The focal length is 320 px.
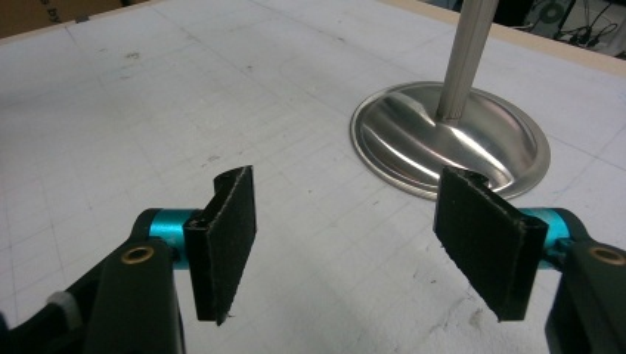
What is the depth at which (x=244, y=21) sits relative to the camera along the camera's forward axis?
44.3 centimetres

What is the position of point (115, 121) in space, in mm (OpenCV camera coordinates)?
(-180, -50, 292)

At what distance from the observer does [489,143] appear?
229 millimetres

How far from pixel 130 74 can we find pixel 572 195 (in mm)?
416

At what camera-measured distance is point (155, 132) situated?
0.276 meters

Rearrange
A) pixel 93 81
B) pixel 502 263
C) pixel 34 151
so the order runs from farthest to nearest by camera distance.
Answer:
pixel 93 81 > pixel 34 151 > pixel 502 263

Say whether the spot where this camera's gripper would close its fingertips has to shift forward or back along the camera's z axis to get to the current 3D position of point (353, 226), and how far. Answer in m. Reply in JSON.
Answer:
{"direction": "forward", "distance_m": 0.085}

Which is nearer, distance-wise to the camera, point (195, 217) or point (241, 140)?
point (195, 217)

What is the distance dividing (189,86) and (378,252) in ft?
0.844

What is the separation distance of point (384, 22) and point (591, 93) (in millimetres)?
238

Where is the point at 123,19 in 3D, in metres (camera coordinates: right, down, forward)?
(-0.281, -0.233, 0.474)

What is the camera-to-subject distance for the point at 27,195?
232 millimetres

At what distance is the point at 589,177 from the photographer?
0.213 m

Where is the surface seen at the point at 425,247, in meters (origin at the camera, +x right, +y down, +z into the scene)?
(0.065, 0.041, 0.185)

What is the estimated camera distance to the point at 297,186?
0.733 feet

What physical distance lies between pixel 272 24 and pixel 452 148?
315mm

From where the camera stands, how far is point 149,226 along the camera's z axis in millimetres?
78

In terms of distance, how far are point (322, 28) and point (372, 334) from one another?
371mm

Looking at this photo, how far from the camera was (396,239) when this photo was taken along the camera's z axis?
189 millimetres

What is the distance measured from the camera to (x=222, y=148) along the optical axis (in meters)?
0.257

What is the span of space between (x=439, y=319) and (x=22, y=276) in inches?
9.18

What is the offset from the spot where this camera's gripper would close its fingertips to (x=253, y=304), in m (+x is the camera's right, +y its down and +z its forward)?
(-0.040, 0.060, 0.055)

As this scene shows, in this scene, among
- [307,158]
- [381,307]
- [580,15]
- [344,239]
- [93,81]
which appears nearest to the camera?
[381,307]

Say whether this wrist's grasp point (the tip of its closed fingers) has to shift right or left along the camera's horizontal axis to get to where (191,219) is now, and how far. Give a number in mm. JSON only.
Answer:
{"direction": "left", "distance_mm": 37}

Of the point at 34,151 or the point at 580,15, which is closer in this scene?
the point at 34,151

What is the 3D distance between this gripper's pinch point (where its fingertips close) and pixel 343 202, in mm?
99

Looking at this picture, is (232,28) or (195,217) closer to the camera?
(195,217)
